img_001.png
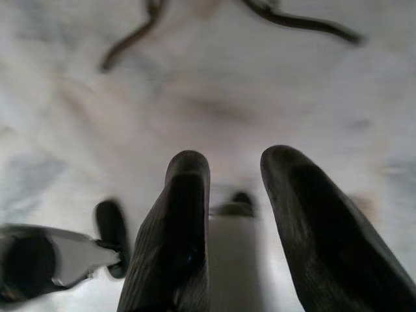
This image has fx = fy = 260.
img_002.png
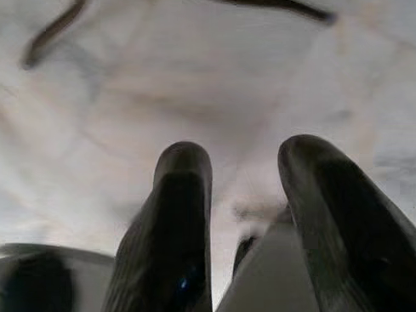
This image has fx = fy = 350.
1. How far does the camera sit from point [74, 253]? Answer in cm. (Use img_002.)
37.2
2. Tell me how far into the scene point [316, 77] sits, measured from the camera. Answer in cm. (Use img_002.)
63.6
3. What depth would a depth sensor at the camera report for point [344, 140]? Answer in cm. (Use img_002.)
61.4
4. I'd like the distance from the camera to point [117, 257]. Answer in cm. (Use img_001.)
56.3
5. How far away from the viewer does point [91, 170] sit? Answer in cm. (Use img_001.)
63.4
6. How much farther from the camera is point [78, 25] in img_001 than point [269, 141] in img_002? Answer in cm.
12.6
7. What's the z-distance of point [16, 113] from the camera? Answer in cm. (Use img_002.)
75.9
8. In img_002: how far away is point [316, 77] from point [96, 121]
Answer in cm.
44.6
